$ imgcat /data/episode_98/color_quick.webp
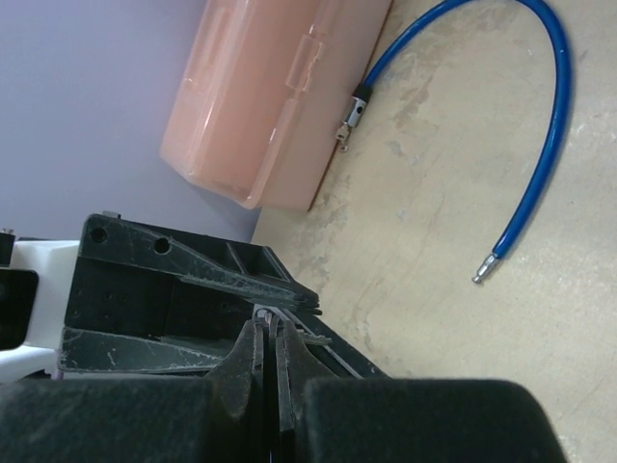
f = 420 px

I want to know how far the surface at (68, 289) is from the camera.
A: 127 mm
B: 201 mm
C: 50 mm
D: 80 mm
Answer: B
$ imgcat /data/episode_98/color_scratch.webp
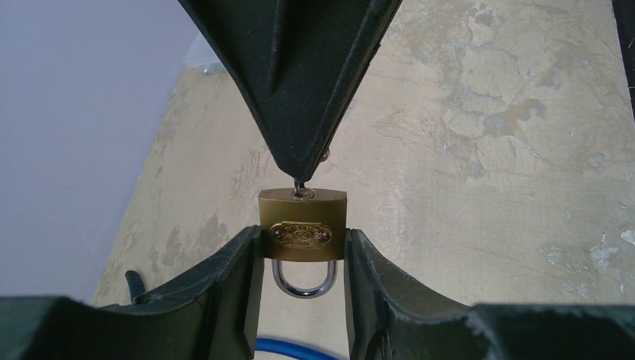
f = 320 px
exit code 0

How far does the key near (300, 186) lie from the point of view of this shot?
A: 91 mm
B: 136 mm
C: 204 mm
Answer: B
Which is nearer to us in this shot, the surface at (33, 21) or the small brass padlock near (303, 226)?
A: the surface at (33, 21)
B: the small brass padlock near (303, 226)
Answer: B
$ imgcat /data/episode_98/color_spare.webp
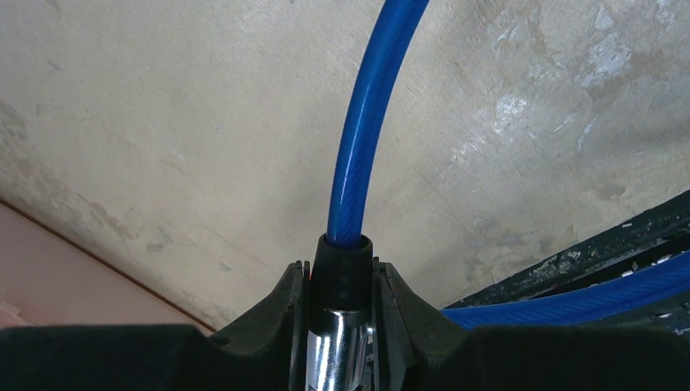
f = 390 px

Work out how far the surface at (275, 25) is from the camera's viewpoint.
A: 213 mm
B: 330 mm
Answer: A
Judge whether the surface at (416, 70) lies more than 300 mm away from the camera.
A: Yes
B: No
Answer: B
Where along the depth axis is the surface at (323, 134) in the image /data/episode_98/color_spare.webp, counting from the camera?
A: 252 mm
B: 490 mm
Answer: A
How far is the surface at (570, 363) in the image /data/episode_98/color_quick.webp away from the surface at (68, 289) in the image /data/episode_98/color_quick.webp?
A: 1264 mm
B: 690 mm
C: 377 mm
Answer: C
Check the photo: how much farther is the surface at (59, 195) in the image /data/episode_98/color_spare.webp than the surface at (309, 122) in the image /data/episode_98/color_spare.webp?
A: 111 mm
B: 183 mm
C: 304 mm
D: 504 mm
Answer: B
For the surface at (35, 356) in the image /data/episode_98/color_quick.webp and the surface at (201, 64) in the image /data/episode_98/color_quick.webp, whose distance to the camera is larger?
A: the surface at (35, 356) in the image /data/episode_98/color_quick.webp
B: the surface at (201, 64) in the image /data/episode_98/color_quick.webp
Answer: B
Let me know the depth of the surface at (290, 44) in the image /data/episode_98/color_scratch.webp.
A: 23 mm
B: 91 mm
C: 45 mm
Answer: B
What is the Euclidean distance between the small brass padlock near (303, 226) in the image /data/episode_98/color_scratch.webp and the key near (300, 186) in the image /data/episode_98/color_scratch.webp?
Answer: 17 mm
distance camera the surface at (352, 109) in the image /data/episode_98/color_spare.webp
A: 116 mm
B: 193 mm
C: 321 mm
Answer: A
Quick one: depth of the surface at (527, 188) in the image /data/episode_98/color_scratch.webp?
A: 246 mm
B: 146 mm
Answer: A
